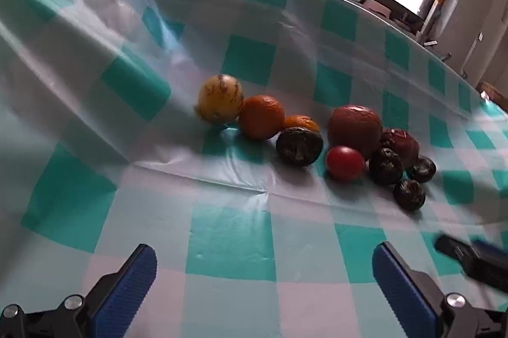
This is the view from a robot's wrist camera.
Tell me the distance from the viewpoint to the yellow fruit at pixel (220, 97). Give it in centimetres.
22.3 cm from the camera.
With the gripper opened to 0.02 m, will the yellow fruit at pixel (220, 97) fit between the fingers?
no
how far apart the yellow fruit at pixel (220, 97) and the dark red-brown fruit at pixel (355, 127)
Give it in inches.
About 5.4 in.
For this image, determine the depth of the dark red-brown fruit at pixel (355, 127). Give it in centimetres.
Maybe 25.7 cm.
